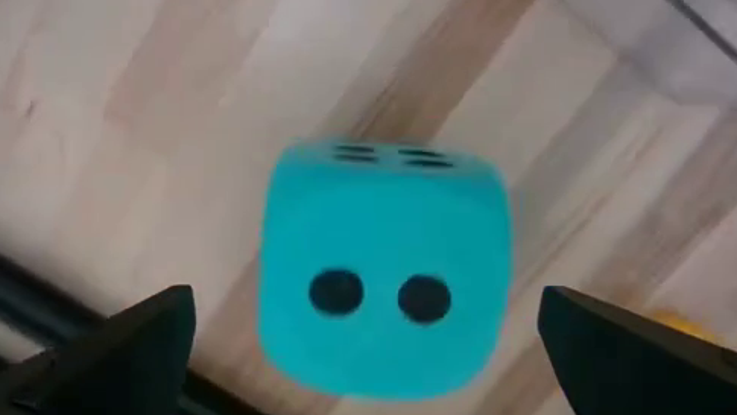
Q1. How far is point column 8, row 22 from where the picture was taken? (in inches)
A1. Close to 7.9 inches.

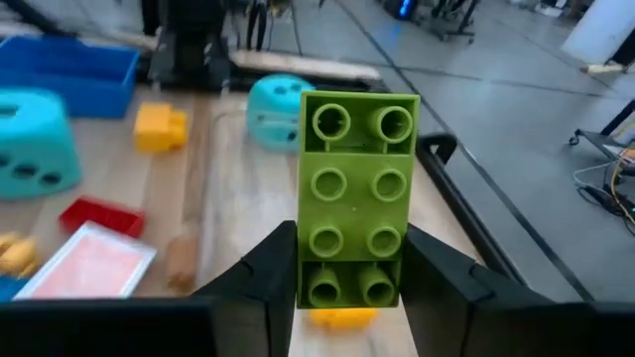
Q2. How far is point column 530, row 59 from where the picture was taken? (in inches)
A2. Close to 190.0 inches.

